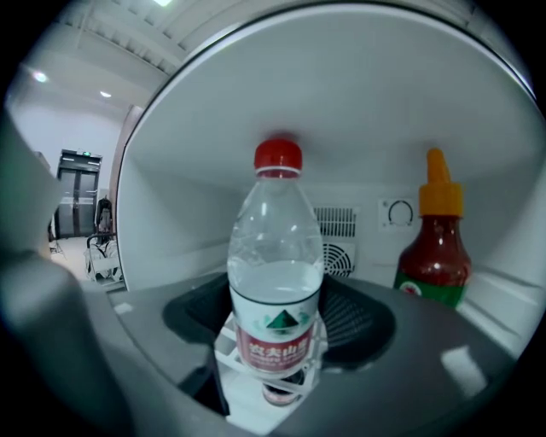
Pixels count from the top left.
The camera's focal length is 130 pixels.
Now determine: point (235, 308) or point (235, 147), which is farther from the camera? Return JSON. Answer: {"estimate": "point (235, 147)"}
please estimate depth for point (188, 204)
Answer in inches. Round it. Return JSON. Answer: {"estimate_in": 6}
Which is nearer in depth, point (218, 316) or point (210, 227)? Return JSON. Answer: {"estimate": "point (218, 316)"}
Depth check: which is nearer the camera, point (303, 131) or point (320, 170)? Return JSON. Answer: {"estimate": "point (303, 131)"}
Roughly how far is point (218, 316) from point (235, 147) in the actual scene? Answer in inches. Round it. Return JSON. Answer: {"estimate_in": 5}
